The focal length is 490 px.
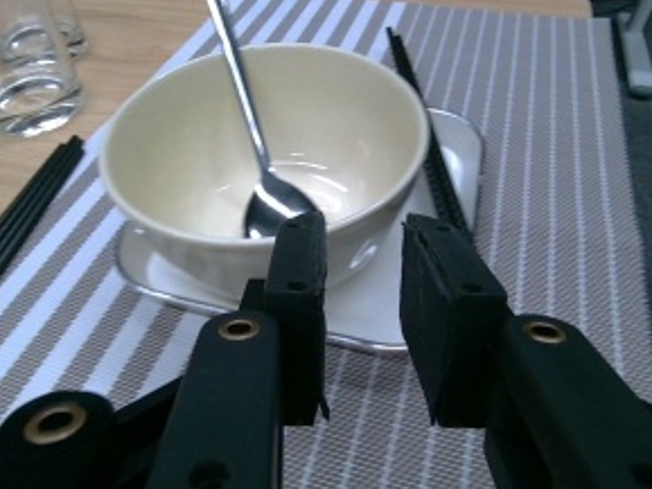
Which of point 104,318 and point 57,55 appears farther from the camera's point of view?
point 57,55

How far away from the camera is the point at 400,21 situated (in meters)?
0.378

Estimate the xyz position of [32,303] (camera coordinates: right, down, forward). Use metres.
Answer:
(-0.132, 0.026, 0.218)

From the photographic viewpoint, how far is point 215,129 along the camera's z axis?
0.232m

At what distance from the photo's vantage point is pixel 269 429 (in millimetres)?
54

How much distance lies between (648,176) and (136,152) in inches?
50.68

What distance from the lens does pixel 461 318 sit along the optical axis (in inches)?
2.92

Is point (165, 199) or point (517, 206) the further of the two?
point (517, 206)

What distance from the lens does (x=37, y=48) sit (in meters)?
0.273

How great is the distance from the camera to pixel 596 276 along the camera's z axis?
215 mm

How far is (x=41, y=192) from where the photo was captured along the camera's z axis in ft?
0.855

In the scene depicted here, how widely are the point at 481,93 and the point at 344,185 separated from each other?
135mm

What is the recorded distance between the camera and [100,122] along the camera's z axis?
30.6 centimetres

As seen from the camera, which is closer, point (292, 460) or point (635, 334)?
point (292, 460)

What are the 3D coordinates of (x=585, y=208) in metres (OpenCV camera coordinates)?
(0.128, -0.018, 0.241)

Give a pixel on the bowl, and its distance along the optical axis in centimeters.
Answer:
(195, 161), 22.9 centimeters

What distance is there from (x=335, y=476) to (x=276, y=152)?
14.9cm

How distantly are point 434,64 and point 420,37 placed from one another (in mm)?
40
